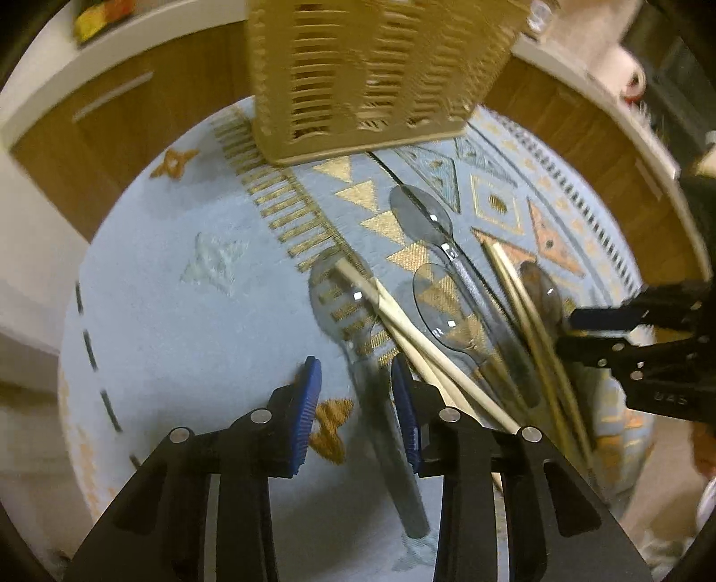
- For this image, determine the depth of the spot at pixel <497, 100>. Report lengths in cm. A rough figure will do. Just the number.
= 45
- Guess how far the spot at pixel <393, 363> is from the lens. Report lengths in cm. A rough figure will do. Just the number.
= 12
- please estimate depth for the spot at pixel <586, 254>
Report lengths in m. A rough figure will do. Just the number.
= 0.20
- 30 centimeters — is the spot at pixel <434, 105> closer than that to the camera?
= Yes
